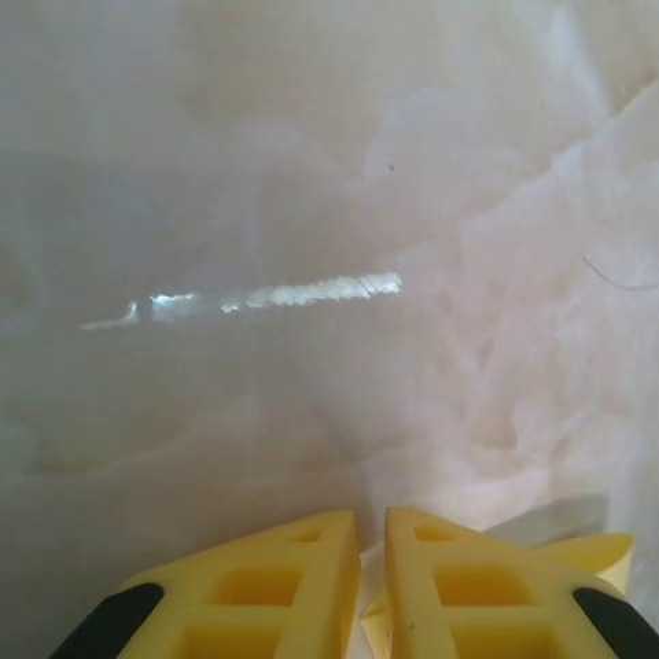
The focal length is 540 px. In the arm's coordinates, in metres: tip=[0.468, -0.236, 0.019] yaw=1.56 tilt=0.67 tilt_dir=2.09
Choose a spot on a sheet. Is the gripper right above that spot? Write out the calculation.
Sheet: at (593, 552)
Where the gripper would land: (361, 526)
Error right in the picture ~ 0.061 m
Error up in the picture ~ -0.021 m
Picture right, in the arm's axes = (cos(yaw), sin(yaw)) = (cos(1.56), sin(1.56)) = (0.011, 1.000)
Picture up, in the arm's axes = (-sin(yaw), cos(yaw)) = (-1.000, 0.011)
Move = error right * picture right + error up * picture up = 0.061 * (0.011, 1.000) + (-0.021) * (-1.000, 0.011) = (0.022, 0.061) m
Goal = tip + move = (0.468, -0.236) + (0.022, 0.061) = (0.490, -0.175) m
Distance to move = sqrt(0.022**2 + 0.061**2) = 0.065 m
Lined up (within 0.02 m)? 0.065 >= 0.02, so no
